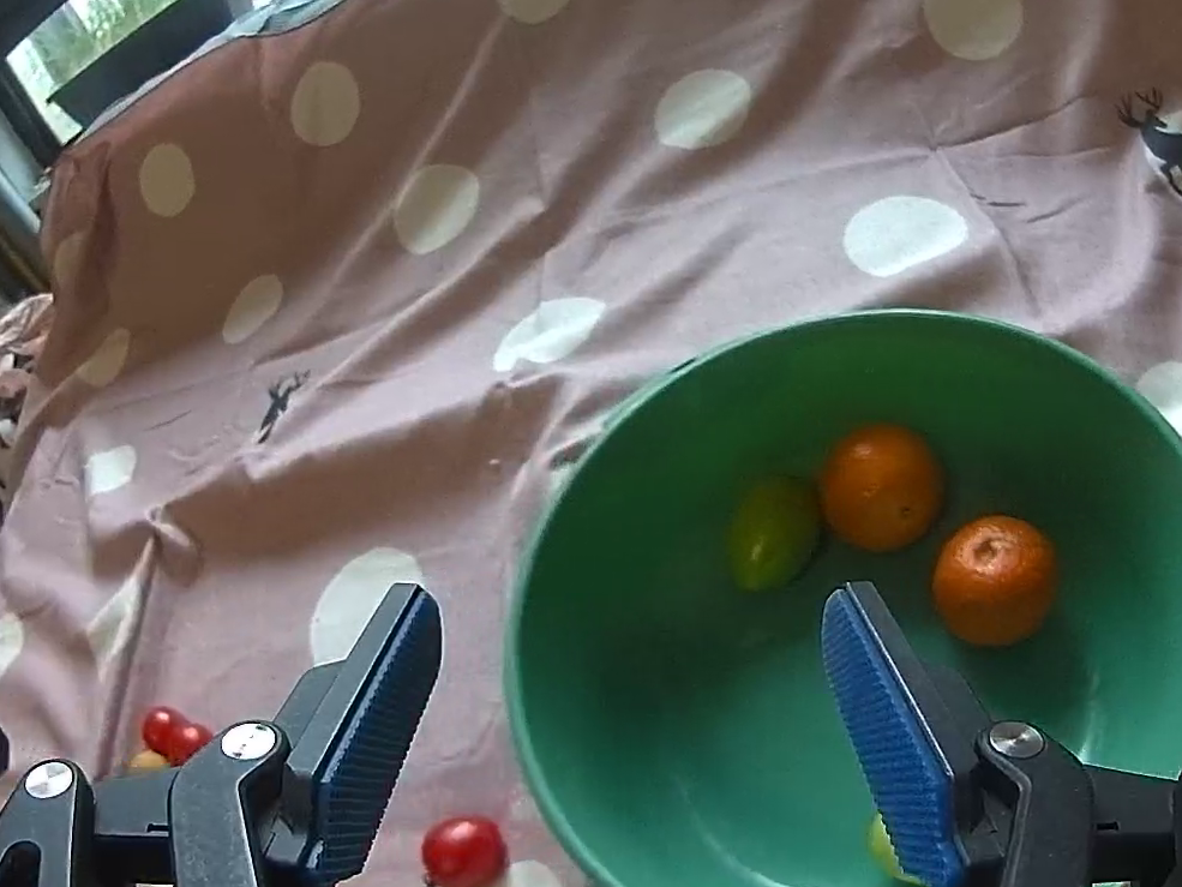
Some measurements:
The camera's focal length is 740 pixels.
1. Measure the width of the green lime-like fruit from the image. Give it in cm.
Best guess: 3 cm.
